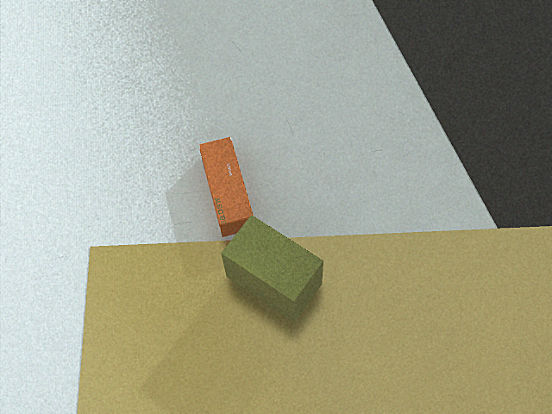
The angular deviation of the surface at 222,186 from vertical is 90 degrees.
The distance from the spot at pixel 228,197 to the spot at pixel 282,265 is 87 mm.
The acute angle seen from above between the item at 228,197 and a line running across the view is 75 degrees.
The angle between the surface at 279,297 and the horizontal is 90 degrees.
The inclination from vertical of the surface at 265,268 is 90 degrees.
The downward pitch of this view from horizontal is 63 degrees.
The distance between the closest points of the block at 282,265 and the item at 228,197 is 11 mm.
